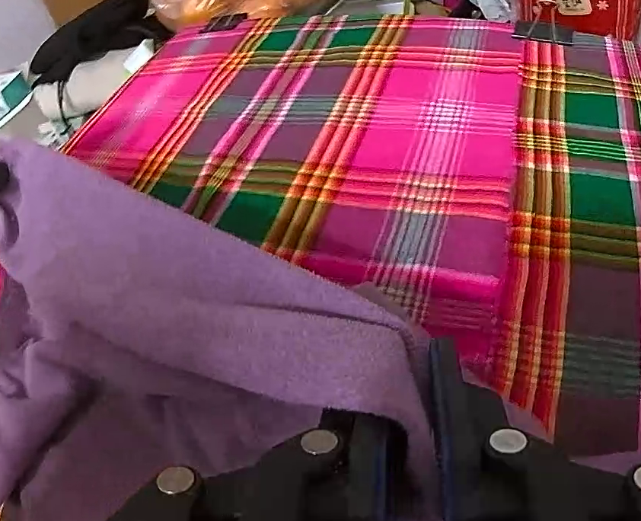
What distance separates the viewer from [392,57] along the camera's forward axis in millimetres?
334

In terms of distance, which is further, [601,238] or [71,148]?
[71,148]

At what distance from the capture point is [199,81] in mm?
395

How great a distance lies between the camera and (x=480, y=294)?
0.676ft

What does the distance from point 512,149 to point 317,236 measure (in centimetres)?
12.5

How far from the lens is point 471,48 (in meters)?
0.320

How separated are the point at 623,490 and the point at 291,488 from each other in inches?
2.17

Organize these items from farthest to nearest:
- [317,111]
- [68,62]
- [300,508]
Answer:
[68,62], [317,111], [300,508]

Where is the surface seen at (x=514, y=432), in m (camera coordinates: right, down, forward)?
(0.034, 0.033, 0.077)

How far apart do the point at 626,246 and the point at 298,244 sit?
6.76 inches

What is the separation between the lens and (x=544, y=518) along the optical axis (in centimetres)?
5.6

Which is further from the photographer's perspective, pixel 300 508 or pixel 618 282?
pixel 618 282

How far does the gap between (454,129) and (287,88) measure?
143 mm

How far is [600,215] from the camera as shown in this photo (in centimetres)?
21.1

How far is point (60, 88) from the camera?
65.3 centimetres

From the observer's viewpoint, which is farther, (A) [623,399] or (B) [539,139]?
(B) [539,139]

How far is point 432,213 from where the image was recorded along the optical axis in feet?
0.787

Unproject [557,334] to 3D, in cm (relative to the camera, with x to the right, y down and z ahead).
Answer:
(10.2, 3.4, 18.4)

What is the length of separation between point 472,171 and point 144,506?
235 mm

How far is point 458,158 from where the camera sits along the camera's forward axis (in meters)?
0.259

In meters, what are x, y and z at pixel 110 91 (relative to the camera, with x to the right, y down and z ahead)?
(-0.343, -0.253, 0.652)

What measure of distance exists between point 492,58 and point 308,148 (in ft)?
0.508

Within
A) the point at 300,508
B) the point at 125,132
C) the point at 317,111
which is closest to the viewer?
the point at 300,508
